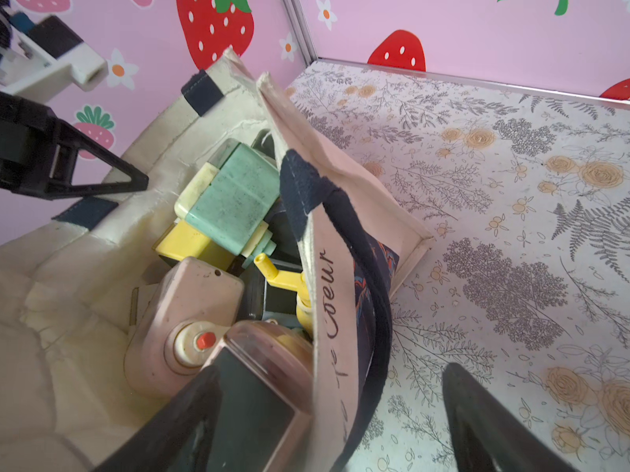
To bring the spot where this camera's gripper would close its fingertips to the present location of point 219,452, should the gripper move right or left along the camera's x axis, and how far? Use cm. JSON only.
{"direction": "left", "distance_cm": 4.5}

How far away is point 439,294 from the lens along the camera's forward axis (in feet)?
1.002

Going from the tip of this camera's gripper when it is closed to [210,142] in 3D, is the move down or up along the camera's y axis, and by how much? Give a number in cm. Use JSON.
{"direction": "up", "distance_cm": 14.4}

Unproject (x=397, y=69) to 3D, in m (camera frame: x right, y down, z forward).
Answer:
(0.184, -0.344, 0.570)

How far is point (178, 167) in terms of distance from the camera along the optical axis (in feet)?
0.963

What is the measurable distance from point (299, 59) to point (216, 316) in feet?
2.415

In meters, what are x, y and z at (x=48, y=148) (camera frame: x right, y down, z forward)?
(-0.218, -0.067, 0.228)

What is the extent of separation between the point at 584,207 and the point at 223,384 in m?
0.407

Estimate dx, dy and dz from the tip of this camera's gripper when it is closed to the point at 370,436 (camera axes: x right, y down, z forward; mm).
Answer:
(50, 138, 169)

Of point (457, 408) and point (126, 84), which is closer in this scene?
point (457, 408)

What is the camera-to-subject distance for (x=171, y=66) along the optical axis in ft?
1.865

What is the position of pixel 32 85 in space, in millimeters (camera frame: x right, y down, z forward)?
(-223, -112, 221)

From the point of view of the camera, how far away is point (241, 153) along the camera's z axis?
9.55 inches

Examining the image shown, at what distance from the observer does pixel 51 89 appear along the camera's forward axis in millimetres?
235

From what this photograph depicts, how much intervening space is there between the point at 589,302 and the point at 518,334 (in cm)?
7.4

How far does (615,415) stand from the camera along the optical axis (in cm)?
20.7

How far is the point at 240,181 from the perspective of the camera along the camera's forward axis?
0.238m

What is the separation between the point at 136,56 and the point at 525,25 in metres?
0.681

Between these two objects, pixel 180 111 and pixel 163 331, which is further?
pixel 180 111

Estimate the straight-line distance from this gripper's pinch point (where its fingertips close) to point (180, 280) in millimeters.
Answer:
165

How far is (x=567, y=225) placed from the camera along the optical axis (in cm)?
28.9

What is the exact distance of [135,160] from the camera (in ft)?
0.928

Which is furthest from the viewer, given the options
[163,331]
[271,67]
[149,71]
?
[271,67]

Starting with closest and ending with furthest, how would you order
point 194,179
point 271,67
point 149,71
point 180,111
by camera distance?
point 194,179, point 180,111, point 149,71, point 271,67

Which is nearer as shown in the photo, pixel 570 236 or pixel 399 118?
pixel 570 236

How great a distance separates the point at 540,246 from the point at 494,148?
0.159 metres

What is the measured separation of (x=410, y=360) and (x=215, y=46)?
2.281 ft
